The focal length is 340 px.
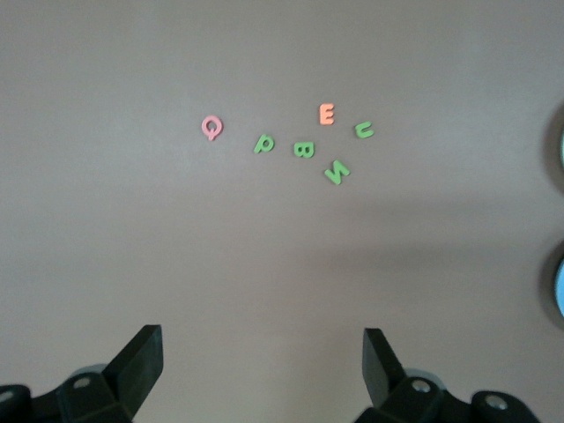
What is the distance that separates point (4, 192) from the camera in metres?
0.59

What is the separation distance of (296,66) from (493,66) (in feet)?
1.04

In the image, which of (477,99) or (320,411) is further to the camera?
(320,411)

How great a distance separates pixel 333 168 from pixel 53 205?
0.49 metres

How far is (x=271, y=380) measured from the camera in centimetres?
62.8

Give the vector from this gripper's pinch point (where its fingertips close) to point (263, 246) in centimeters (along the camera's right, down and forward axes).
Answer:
(-2.7, -0.8, 43.2)

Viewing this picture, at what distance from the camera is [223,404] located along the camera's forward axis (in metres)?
0.64

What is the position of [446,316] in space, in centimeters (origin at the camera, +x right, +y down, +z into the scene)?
(28.8, 18.1, 60.4)

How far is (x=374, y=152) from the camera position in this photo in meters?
0.57

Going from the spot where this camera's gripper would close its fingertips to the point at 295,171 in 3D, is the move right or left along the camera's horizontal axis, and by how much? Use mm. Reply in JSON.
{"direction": "right", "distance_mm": 29}

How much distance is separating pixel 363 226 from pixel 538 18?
1.403ft

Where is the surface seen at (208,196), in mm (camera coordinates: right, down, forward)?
(-131, -33, 587)

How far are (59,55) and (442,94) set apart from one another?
0.64 metres

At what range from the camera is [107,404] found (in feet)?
0.32

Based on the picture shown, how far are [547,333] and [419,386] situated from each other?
0.68m

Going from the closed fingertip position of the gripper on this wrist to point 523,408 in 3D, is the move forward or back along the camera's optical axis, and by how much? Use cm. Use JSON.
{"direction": "back", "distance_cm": 6.9}

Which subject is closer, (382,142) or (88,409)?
(88,409)

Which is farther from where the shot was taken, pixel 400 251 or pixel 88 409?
pixel 400 251

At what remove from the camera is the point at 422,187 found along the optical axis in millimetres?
576

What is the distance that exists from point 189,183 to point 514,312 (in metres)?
0.61

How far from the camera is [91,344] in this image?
2.061 feet

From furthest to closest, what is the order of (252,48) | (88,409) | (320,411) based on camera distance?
1. (320,411)
2. (252,48)
3. (88,409)

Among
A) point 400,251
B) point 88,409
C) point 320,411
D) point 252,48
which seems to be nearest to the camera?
point 88,409

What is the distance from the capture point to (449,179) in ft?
1.88

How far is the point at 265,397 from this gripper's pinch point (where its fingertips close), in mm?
545

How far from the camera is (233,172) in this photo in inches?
22.85

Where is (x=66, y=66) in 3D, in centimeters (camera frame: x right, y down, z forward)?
(-36.4, -24.8, 56.5)
